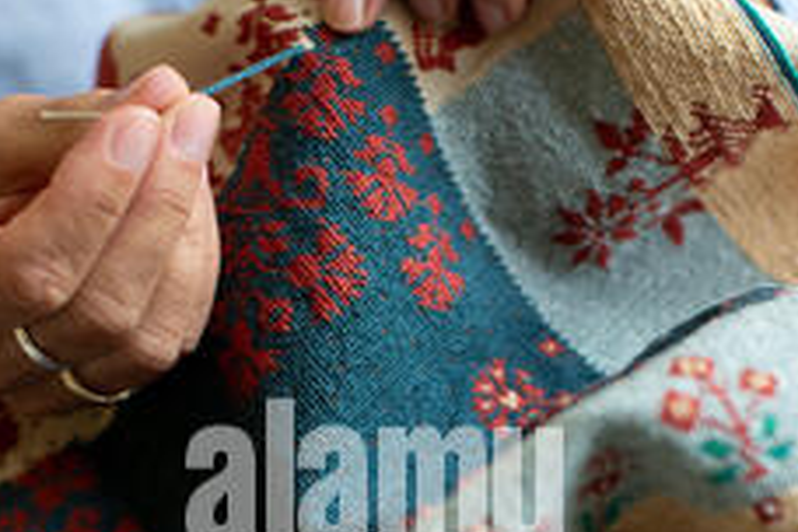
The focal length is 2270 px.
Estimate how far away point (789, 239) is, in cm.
61.5
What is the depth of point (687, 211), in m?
0.627
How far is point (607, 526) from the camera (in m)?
0.570
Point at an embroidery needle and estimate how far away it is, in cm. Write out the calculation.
Location: (211, 89)
Edges: (43, 120), (309, 47)
Size in pixels = sqrt((309 - 43)^2 + (120 - 47)^2) = 276 px
Actual size: about 7.6 cm
Distance from the camera = focal length * actual size / size in pixels = 2270 * 7.6 / 276 = 62.5 cm
